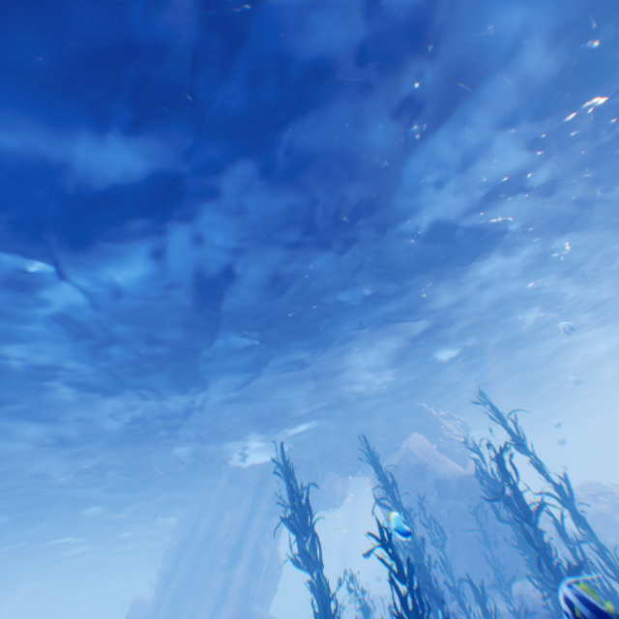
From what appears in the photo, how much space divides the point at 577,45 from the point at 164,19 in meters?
8.89

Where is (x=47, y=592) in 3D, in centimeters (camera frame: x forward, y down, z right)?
(3544, 3239, -2996)

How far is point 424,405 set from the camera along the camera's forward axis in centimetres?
2153

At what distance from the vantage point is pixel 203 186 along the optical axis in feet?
23.6

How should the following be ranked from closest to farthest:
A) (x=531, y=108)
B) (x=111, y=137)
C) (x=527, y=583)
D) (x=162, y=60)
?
1. (x=162, y=60)
2. (x=111, y=137)
3. (x=531, y=108)
4. (x=527, y=583)

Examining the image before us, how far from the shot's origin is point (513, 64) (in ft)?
23.1

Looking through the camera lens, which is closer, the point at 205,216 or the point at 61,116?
the point at 61,116

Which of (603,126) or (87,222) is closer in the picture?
(87,222)

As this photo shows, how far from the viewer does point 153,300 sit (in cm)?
920

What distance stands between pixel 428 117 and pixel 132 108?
6438mm

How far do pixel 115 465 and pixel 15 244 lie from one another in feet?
46.4

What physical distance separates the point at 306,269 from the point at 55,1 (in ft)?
23.8

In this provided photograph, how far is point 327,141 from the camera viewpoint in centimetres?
720

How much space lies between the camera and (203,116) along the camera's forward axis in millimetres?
6211

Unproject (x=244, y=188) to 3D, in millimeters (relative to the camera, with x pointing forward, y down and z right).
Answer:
(7480, -2934, -1578)

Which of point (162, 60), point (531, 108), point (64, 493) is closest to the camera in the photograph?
point (162, 60)

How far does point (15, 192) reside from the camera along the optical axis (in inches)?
249

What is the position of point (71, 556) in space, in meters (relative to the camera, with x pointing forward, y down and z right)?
(27.12, 21.66, -20.89)

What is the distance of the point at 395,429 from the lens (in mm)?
20594

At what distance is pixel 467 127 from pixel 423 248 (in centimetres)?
374

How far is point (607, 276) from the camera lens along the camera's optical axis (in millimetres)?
15609

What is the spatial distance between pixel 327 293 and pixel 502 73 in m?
7.29
